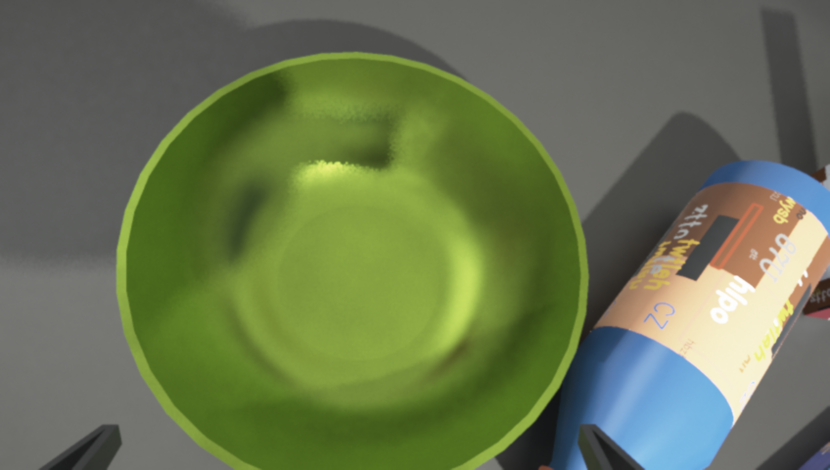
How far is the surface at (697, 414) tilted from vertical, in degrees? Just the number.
76
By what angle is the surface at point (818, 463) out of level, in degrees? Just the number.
90
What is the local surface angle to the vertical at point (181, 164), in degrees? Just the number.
24
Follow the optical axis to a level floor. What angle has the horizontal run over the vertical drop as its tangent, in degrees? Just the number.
22
